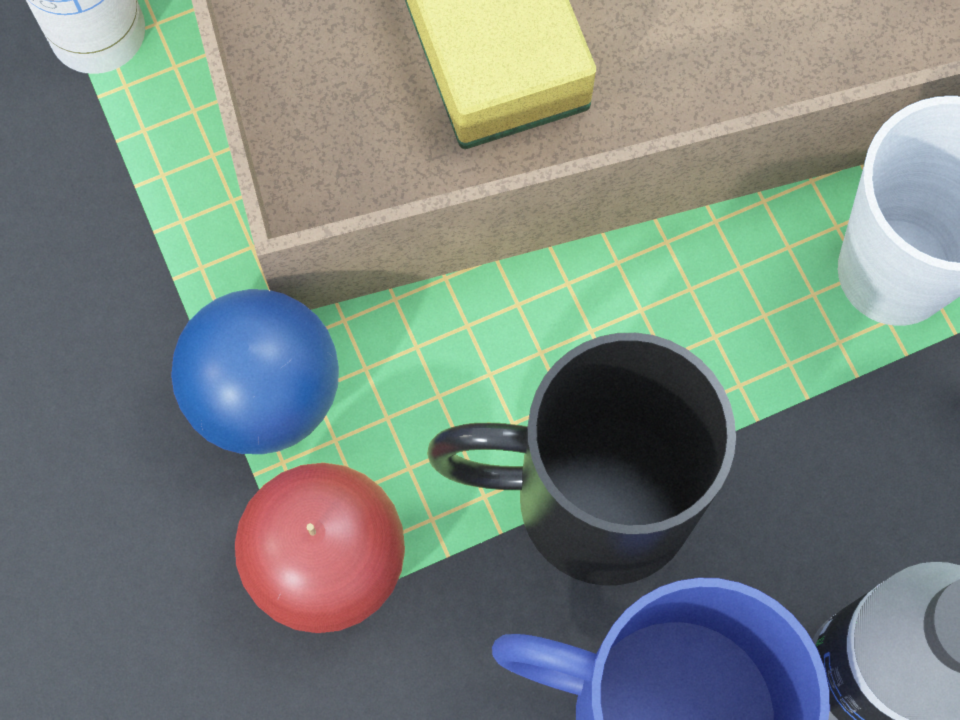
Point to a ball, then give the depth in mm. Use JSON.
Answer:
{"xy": [255, 371], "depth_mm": 617}

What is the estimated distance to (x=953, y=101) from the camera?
0.615 metres

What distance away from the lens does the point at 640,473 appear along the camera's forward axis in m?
0.668

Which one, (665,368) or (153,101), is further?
(153,101)

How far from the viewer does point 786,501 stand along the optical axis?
669 millimetres

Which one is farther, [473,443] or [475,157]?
[475,157]

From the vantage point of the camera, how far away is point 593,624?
25.75 inches

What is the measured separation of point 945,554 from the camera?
663 millimetres

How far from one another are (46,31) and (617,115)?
0.252 m

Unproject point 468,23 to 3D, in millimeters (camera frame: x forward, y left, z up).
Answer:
(687, 5, 143)

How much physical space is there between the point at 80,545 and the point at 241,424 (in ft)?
0.319

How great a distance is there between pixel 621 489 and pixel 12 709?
0.855ft

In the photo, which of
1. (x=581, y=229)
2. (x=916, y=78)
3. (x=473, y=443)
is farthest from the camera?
(x=581, y=229)

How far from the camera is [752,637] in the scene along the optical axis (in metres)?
0.618

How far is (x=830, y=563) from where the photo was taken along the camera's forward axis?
0.661m

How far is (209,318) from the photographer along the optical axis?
62.9cm

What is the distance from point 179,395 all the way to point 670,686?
0.226 meters

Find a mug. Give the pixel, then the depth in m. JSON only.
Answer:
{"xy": [685, 659], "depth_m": 0.646}

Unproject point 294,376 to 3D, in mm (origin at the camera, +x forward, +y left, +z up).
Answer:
(623, 72, -6)
